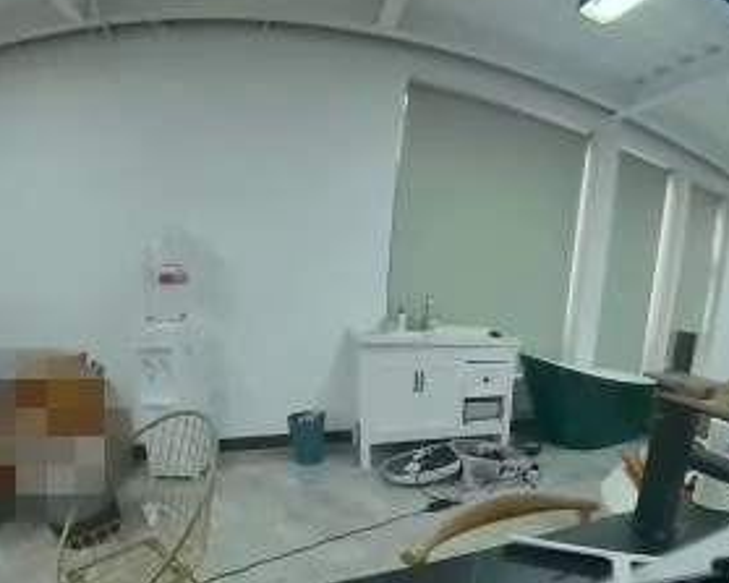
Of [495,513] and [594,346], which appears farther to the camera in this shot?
[594,346]

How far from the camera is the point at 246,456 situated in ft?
8.361

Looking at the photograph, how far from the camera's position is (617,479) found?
4.155 ft

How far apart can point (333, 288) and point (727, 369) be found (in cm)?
417.9

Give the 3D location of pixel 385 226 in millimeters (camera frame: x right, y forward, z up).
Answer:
(129, 2802, 432)

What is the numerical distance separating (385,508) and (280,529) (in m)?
0.499

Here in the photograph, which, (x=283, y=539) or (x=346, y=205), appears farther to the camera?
(x=346, y=205)

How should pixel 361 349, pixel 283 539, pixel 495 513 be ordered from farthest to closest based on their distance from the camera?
pixel 361 349
pixel 283 539
pixel 495 513

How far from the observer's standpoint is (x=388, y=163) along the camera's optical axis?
280.8 cm

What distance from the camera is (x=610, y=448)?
7.590 feet

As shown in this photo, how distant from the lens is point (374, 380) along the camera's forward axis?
226.9 cm

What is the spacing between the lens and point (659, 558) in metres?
0.277

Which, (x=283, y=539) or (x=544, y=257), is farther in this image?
(x=544, y=257)

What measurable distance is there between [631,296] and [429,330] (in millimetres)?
1980

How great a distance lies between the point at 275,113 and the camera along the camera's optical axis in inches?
106.80

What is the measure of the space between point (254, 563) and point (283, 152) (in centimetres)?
227.9

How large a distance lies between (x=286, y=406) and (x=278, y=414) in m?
0.074

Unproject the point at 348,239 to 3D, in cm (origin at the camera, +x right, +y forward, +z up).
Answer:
(-10.3, 276.9, 33.4)

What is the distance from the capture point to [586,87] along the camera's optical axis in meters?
2.661

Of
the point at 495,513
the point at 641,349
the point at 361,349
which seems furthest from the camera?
the point at 641,349

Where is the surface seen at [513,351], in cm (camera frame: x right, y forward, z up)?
(90.5, 235.4, -35.0)

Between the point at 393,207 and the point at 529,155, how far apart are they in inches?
45.20

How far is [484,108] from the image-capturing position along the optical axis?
9.583 ft
